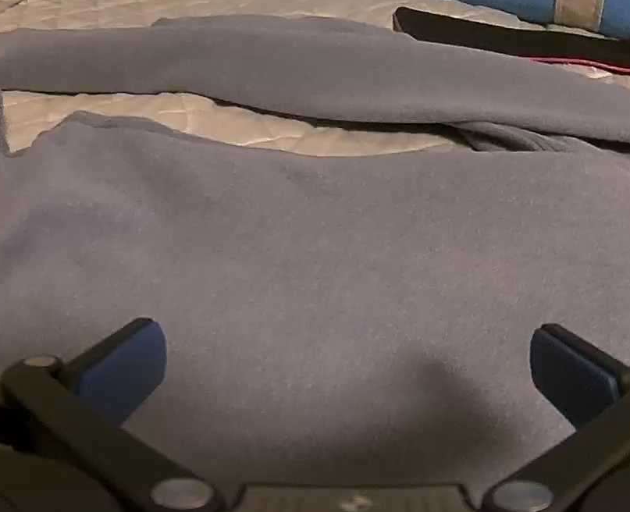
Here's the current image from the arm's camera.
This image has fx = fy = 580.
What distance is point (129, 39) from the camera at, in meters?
0.378 m
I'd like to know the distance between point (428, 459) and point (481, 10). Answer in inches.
17.3 in
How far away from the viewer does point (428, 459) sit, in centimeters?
16.9 cm
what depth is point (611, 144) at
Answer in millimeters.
303 mm
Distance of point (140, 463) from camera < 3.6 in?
yes
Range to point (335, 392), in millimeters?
191 mm
